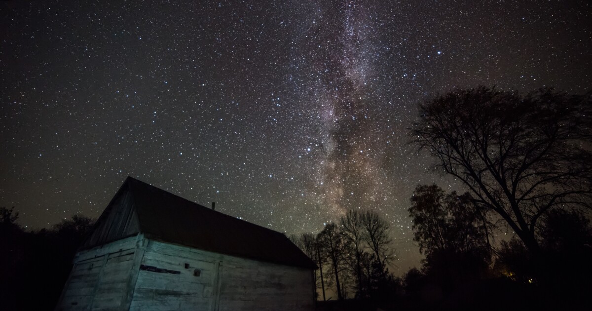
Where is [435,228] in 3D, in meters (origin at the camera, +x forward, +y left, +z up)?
(24.41, -14.57, -7.63)

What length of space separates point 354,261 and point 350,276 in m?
3.22

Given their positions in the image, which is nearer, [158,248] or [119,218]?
[158,248]

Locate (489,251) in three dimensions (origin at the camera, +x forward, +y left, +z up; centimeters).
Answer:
(1864, -1541, -764)

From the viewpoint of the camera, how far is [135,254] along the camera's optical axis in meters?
9.08

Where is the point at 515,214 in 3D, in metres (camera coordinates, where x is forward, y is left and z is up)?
(11.27, -10.58, -2.86)

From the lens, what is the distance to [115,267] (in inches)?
388

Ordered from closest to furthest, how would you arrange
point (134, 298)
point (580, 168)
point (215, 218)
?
point (134, 298) → point (580, 168) → point (215, 218)

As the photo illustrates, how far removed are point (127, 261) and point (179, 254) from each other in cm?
188

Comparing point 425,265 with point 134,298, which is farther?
point 425,265

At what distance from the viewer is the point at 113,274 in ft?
32.0

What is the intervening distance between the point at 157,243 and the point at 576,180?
712 inches

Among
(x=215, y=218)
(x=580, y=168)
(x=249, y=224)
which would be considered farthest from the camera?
(x=249, y=224)

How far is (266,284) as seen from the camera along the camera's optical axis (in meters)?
13.5

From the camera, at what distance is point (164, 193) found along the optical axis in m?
14.3

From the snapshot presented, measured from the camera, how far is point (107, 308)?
9.06 meters

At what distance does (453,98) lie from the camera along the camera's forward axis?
1399 centimetres

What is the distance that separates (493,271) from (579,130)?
26932 mm

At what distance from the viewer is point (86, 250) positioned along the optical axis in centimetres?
1238

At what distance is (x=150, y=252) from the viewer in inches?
369

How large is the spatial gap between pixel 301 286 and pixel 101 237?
1212 centimetres

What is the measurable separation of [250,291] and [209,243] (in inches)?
139
